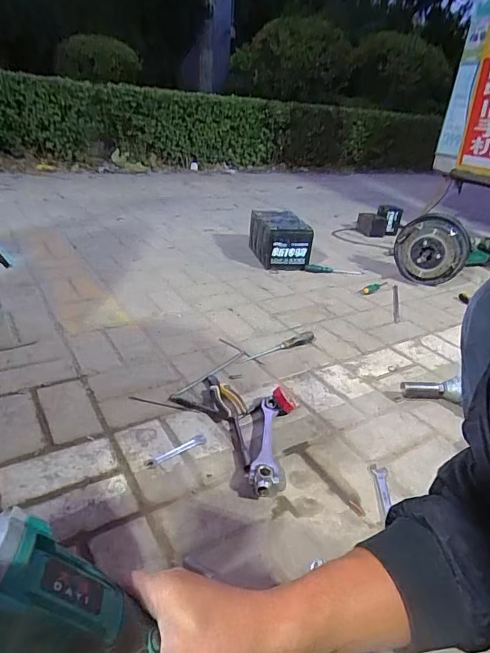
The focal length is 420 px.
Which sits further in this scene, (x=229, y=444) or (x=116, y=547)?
(x=229, y=444)

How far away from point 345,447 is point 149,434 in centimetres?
36.7

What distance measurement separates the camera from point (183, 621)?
0.878 feet

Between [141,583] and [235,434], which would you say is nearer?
[141,583]

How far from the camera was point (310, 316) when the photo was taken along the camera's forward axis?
49.73 inches

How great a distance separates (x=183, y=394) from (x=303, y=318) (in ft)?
1.65

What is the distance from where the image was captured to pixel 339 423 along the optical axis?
33.56 inches

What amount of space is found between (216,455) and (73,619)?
522mm

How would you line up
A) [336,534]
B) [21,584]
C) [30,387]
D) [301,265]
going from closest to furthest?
[21,584]
[336,534]
[30,387]
[301,265]

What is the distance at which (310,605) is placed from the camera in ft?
0.94

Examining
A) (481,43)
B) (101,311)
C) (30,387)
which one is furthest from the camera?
(481,43)

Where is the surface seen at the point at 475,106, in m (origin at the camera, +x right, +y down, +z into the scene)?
(1.103, -1.052, 2.022)

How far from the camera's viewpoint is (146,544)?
1.920 feet

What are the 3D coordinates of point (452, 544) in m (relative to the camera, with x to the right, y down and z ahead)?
(0.149, 0.156, 0.303)

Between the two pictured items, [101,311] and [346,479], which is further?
[101,311]

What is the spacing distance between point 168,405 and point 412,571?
2.019 ft

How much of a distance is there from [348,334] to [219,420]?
52.7cm

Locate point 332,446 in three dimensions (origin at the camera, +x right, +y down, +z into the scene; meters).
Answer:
(0.165, 0.226, 0.798)

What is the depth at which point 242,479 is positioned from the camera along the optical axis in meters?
0.70

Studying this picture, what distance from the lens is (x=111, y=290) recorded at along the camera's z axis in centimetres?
130.5

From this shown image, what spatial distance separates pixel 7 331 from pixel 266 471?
2.438ft

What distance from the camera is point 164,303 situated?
1.26 metres

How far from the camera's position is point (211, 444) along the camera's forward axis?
76.9cm
